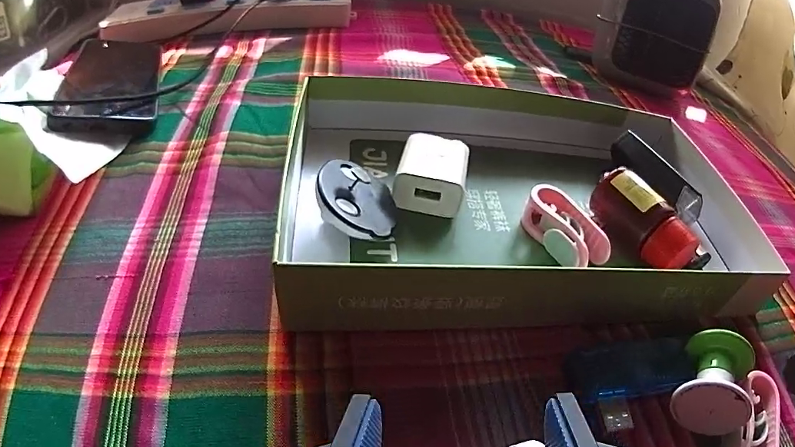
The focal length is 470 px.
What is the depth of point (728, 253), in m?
0.25
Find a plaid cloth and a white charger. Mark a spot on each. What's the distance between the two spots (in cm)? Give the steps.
Plaid cloth: at (91, 364), depth ≈ 13.8 cm
White charger: at (432, 170), depth ≈ 21.3 cm
Gap across the image ≈ 15.1 cm
Depth gap = 21.3 - 13.8 = 7.5 cm
Straight-line distance = sqrt(gap across the image^2 + depth gap^2) = sqrt(15.1^2 + 7.5^2) = 16.9 cm
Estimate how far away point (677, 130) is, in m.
0.28
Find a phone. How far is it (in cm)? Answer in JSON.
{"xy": [116, 69], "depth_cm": 24.9}
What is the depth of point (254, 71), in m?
0.30
